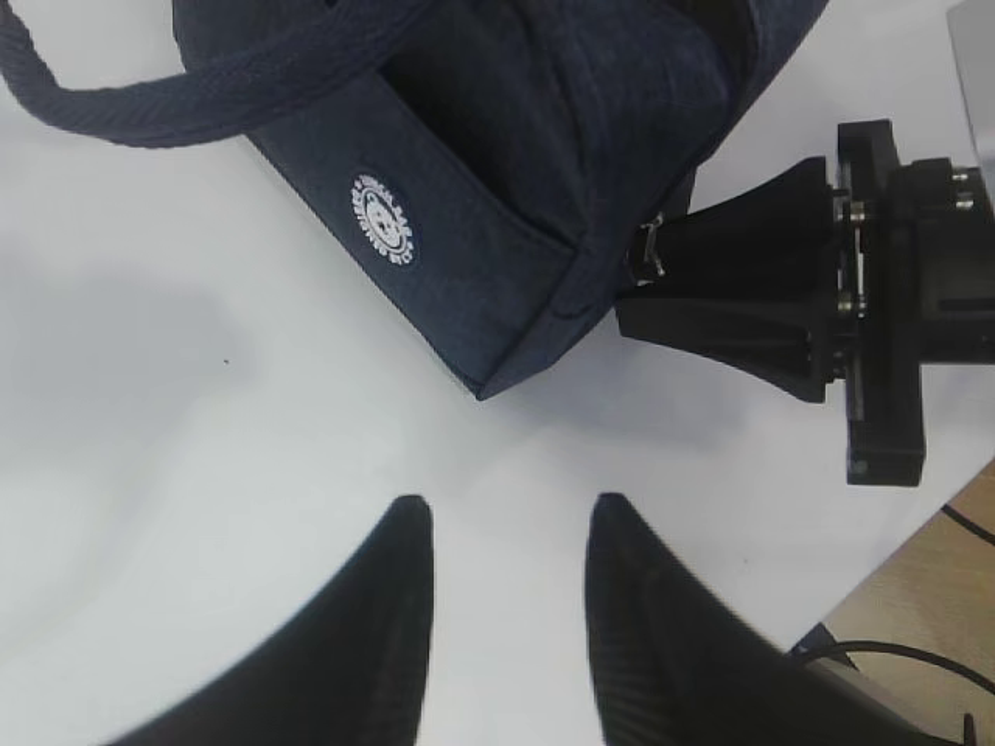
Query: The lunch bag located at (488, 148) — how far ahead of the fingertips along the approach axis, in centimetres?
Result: 10.1 cm
